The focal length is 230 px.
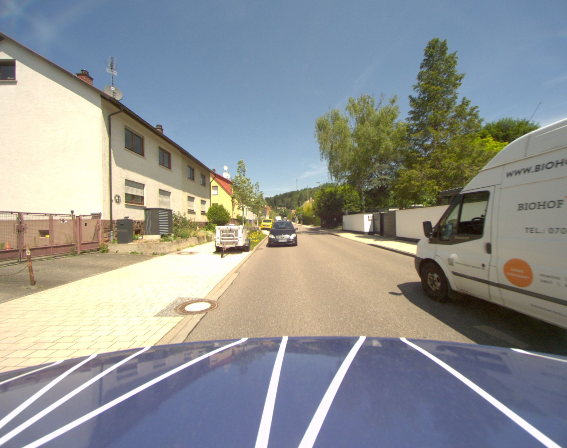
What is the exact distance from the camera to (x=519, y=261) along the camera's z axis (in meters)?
2.58

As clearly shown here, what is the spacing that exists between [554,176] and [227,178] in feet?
124

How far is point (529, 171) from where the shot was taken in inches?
101

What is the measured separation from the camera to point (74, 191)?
415 inches

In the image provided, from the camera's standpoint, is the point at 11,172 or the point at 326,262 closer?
the point at 326,262

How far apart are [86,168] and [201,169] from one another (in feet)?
43.7

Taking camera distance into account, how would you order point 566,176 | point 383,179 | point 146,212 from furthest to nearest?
point 383,179
point 146,212
point 566,176

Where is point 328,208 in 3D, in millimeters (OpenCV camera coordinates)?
(6311, -2143, 31456)

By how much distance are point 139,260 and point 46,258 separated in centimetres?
280

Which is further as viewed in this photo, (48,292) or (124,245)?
(124,245)

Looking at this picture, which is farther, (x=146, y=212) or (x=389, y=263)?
(x=146, y=212)

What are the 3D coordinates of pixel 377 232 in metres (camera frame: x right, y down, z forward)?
(7.83, 0.72, 18.87)

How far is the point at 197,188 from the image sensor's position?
73.3 ft

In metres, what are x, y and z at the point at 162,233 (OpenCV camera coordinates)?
(-6.49, 0.52, 12.37)

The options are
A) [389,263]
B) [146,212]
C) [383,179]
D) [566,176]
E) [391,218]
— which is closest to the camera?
[566,176]

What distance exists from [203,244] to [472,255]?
48.4ft

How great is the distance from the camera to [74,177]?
34.6 ft

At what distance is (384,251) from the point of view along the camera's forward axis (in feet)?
36.5

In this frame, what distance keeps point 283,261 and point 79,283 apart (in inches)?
249

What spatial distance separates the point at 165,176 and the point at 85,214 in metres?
6.48

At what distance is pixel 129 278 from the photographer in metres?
6.92

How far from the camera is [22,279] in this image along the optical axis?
6346 millimetres

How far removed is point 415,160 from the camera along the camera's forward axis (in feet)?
43.9
